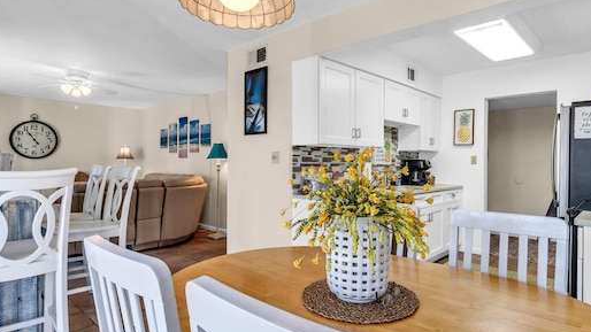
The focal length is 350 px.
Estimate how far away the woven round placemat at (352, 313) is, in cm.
102.6
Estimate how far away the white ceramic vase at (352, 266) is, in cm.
104.0
